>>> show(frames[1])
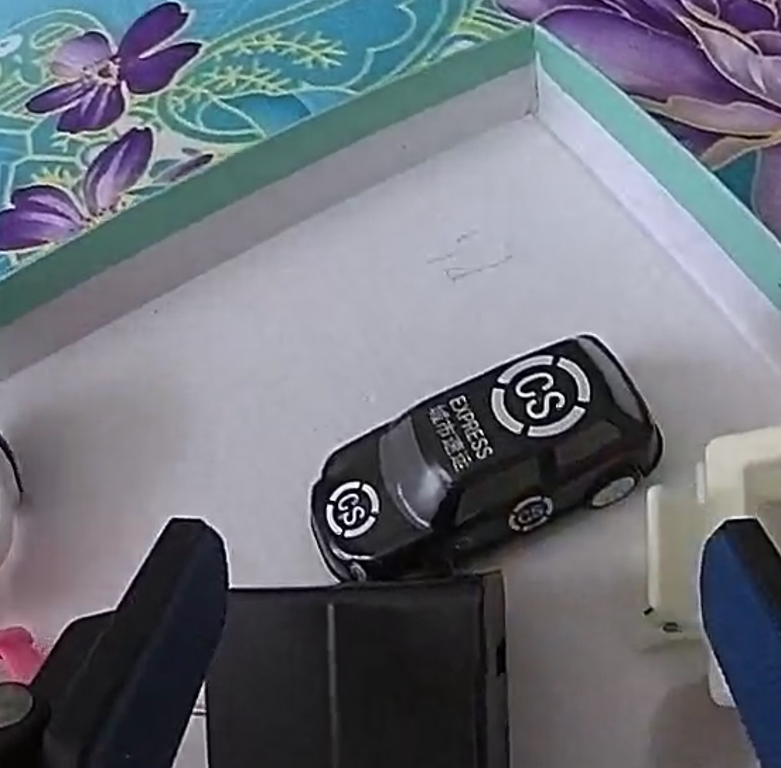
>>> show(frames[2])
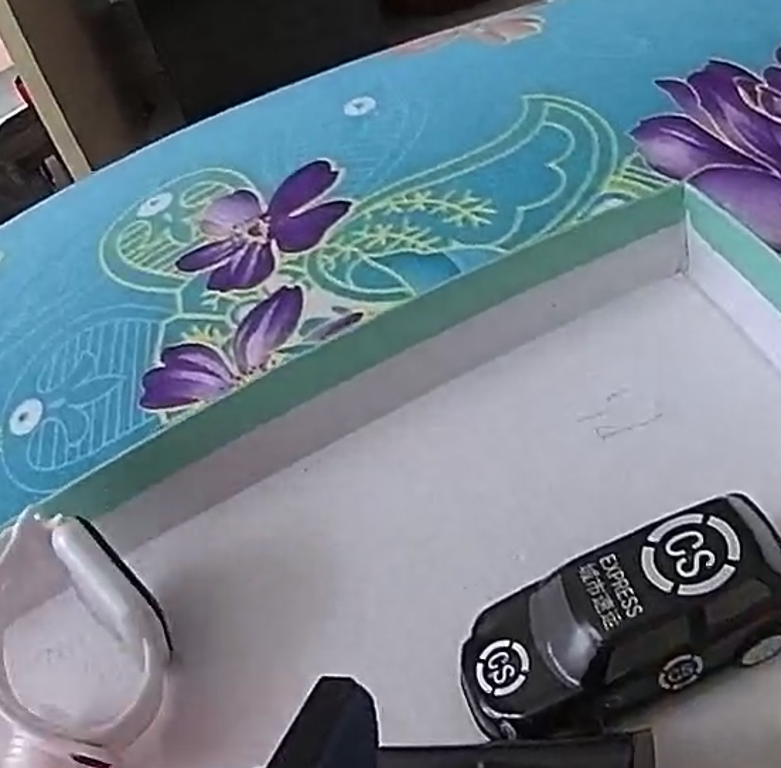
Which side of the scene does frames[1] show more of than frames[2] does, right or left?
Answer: Right
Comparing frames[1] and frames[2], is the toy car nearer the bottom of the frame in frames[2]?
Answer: Yes
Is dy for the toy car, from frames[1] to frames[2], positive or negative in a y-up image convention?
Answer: Negative
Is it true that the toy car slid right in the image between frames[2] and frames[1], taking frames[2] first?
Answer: No
